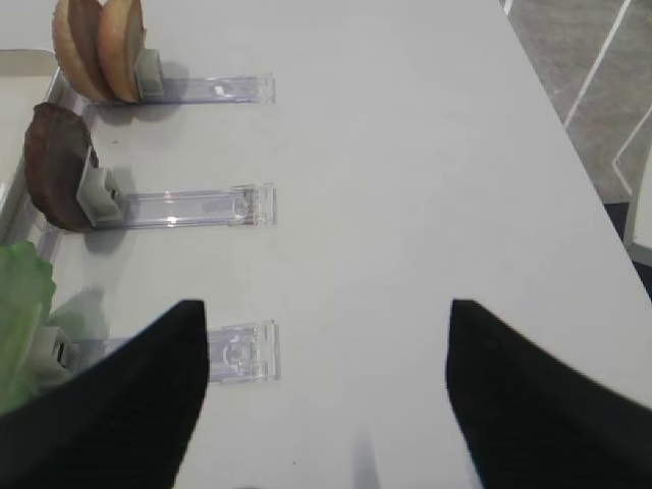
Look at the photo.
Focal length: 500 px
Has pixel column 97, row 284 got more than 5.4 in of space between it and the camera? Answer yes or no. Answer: Yes.
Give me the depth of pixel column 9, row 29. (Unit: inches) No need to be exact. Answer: 19
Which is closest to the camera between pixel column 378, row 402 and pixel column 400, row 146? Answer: pixel column 378, row 402
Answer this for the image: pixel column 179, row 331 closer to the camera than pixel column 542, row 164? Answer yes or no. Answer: Yes.
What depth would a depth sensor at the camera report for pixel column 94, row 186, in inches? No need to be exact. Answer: 13
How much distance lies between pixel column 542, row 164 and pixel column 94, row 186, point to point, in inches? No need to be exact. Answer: 14
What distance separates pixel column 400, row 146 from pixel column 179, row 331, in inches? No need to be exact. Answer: 14
